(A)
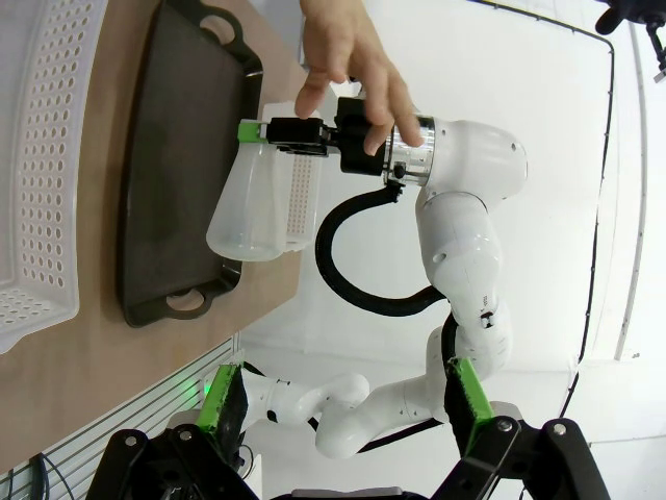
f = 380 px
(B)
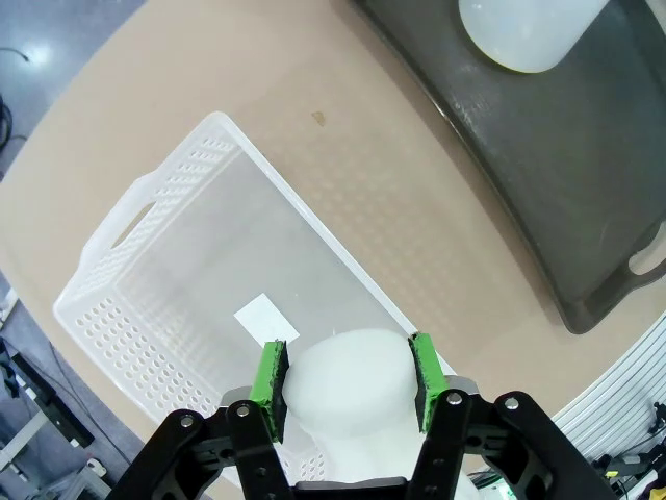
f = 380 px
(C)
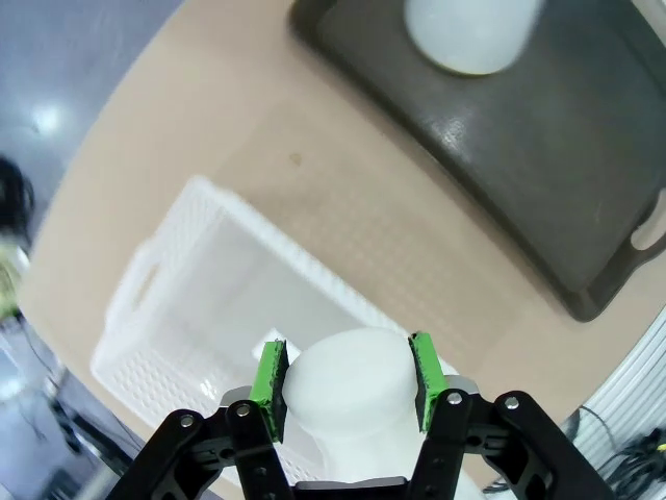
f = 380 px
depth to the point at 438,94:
28.2 cm.
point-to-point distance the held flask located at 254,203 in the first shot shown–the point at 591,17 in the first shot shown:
203.4 cm.
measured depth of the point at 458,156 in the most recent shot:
29.2 cm.
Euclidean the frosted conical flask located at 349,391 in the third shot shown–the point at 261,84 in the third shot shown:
26.1 cm.
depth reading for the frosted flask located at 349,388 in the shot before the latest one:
12.4 cm.
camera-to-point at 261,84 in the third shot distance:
29.1 cm.
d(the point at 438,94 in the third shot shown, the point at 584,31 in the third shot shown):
17.7 cm.
